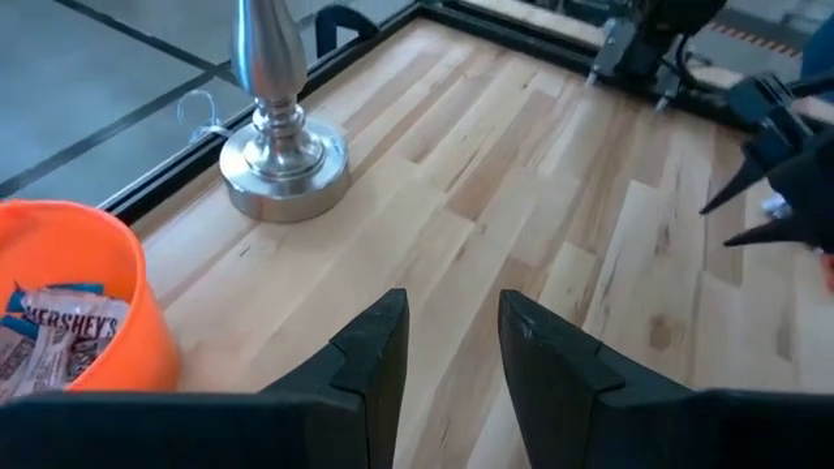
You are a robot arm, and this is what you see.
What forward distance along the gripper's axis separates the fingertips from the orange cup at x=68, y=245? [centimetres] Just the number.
16.2

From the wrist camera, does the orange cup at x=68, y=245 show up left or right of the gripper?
left

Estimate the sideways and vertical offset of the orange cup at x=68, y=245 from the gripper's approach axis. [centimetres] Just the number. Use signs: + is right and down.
-24.5, 4.4

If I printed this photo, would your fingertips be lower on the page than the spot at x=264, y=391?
no

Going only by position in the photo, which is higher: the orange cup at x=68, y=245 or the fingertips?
the orange cup at x=68, y=245

